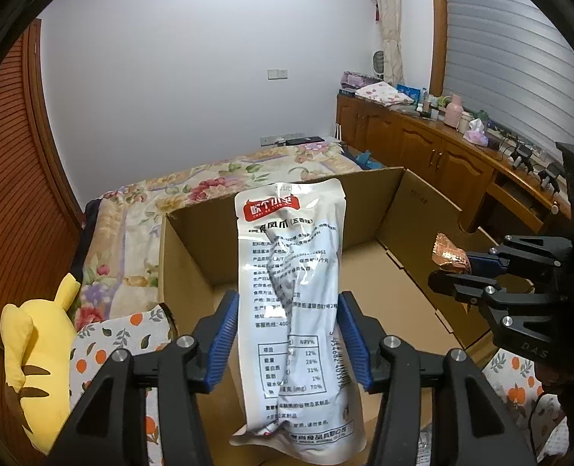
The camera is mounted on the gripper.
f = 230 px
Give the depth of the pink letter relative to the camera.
Not in the image
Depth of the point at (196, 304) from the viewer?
Roughly 0.201 meters
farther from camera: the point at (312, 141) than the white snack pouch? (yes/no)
Yes
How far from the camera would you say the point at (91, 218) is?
Roughly 0.705 meters
